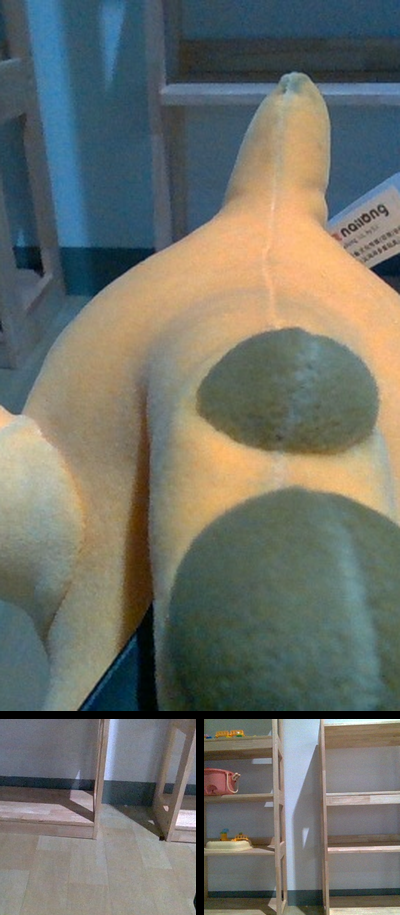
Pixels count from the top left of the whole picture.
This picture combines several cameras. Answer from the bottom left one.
**Question:** Depth-wise, the surface at (94, 860) or the pale plank floor @ (63, 901): which comes first?
**Answer:** the pale plank floor @ (63, 901)

**Question:** The surface at (43, 855) further away than the surface at (154, 810)? True or false?
**Answer:** false

**Question:** How far is it from the surface at (65, 797) over to the pale plank floor @ (63, 901)? In centimeters, please.
**Answer:** 56.2 cm

**Question:** which of the surface at (93, 880) and the surface at (65, 797) does the camera see from farther away
**Answer:** the surface at (65, 797)

**Question:** For this image, determine the depth of the surface at (151, 777). In centimeters, please.
**Answer:** 132.2 cm

**Question:** Tell me the distance from the camera to the surface at (135, 810). In centimeters, please.
**Answer:** 133.0 cm

**Question:** How far is the surface at (43, 855) away from the surface at (94, 860)? In centimeters, please.
**Answer:** 17.7 cm

